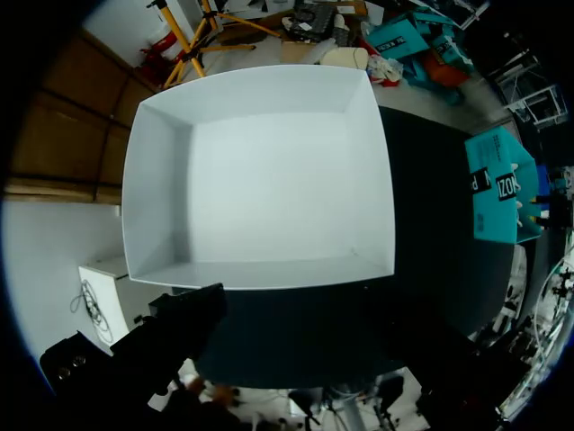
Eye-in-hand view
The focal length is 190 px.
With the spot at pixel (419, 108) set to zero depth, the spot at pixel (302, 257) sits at -7.0 cm.
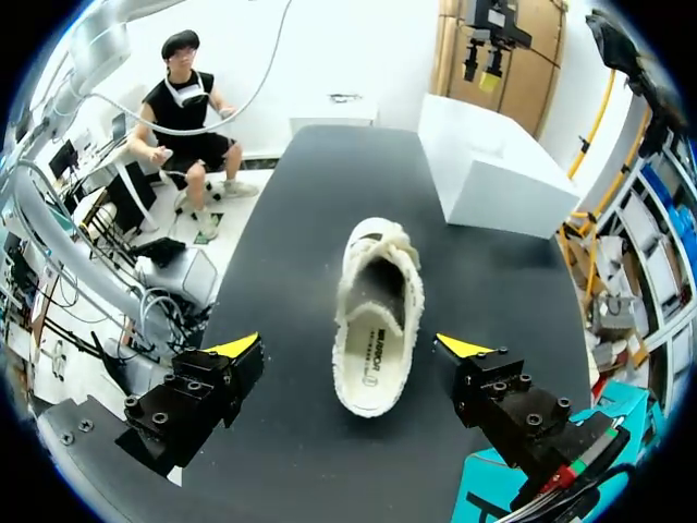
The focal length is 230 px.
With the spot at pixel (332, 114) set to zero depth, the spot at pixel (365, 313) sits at -79.5 cm.
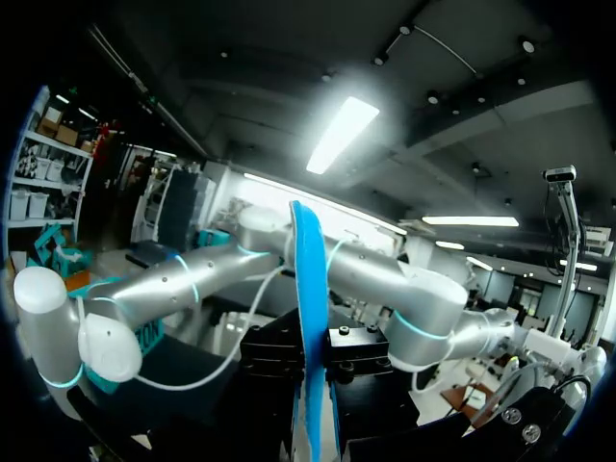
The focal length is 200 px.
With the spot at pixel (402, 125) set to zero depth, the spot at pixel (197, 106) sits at 50.9 cm.
